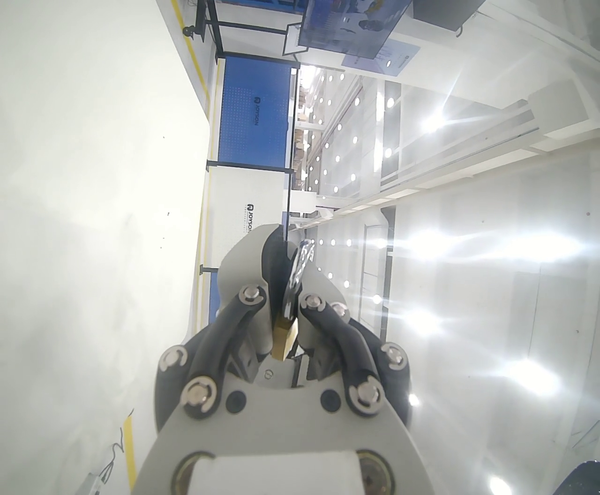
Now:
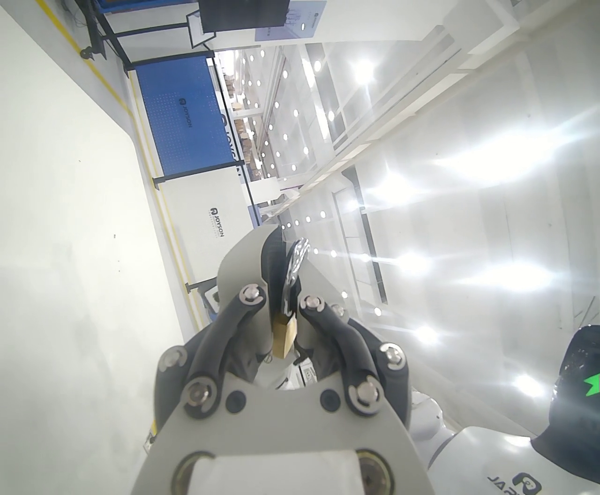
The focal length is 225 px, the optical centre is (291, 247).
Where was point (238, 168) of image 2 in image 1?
[286, 175]
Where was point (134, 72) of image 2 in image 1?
[223, 61]
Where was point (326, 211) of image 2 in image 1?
[353, 241]
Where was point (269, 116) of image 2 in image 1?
[329, 135]
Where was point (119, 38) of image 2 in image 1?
[220, 26]
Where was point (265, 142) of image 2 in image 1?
[317, 158]
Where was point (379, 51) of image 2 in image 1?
[454, 106]
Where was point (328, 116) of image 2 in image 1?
[385, 152]
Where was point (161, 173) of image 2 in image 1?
[215, 158]
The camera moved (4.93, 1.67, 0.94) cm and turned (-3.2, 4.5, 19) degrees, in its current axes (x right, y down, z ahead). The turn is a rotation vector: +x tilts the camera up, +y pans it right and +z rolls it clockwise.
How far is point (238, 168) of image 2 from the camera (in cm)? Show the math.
In image 1: (286, 175)
Lens distortion: small
With the camera's turn undone = (286, 175) rotated by (3.2, -4.5, -19) degrees = (242, 169)
Shift in x = 242 - 238 = 4 px, too small to triangulate
Estimated depth ≈ 305.7 cm
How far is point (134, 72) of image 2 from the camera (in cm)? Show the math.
In image 1: (223, 61)
Lens distortion: too large to triangulate
Estimated depth ≈ 266.5 cm
